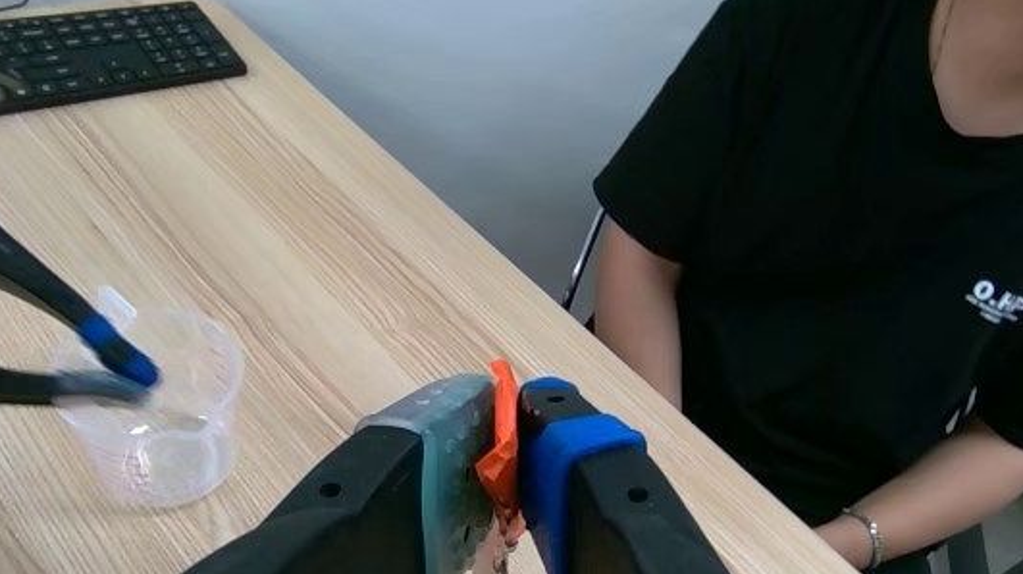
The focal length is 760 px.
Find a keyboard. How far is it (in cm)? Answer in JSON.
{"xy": [78, 56], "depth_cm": 65.7}
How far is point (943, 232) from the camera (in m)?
0.60
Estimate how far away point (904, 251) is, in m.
0.61
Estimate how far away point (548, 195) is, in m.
1.02
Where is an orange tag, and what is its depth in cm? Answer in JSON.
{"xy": [498, 469], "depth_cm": 11.8}
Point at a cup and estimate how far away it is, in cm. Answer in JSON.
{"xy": [164, 451], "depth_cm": 38.5}
